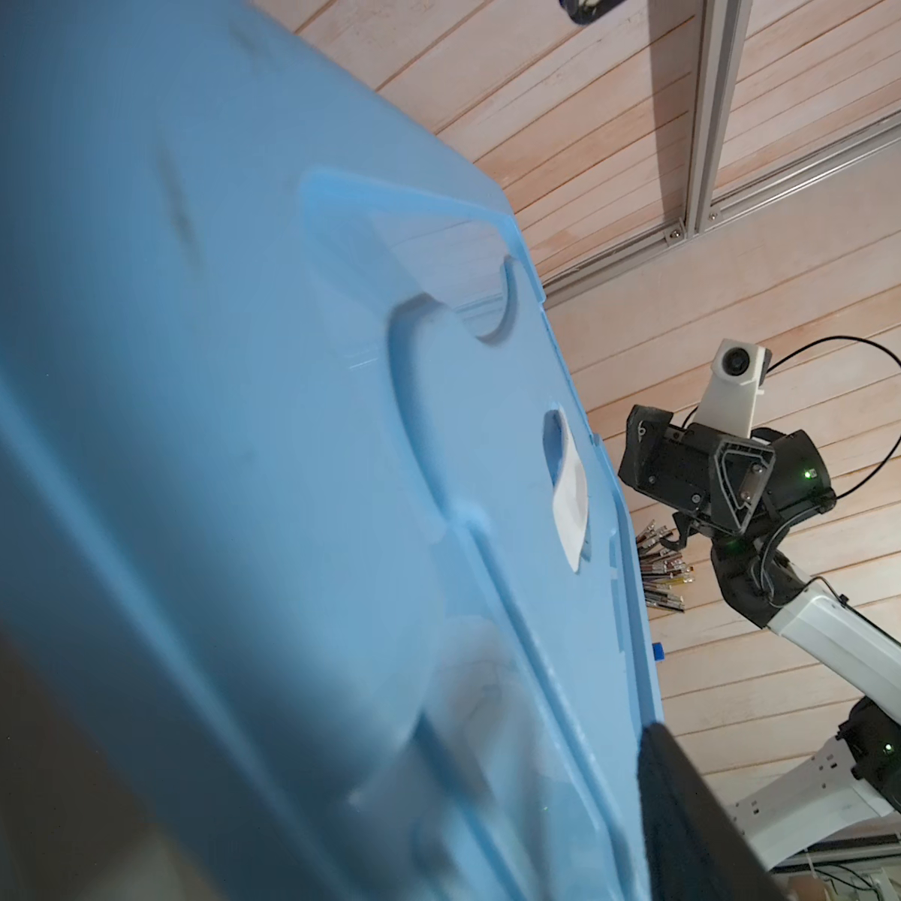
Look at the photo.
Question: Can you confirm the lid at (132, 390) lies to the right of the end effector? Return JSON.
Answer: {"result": false}

